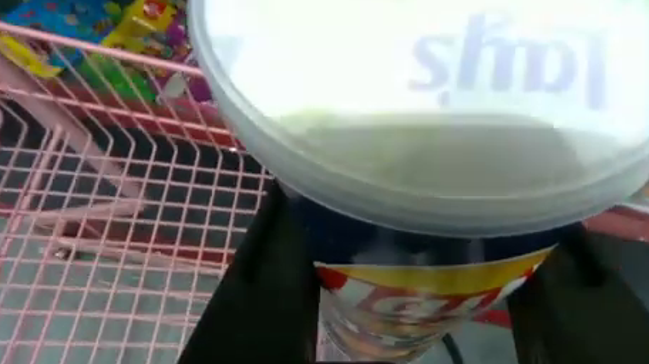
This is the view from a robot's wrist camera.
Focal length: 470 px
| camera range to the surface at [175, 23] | 0.704 m. |
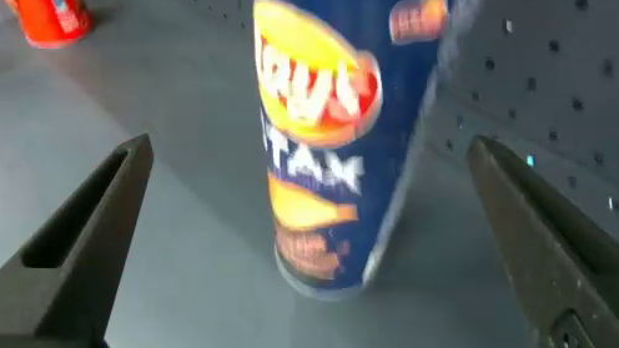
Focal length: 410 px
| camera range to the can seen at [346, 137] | 0.132 m. |
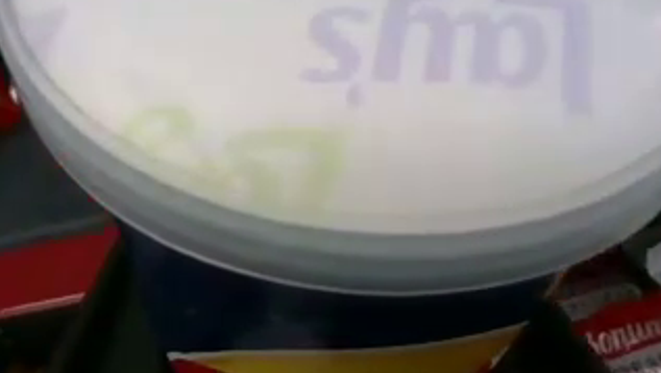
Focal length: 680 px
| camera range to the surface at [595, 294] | 0.769 m. |
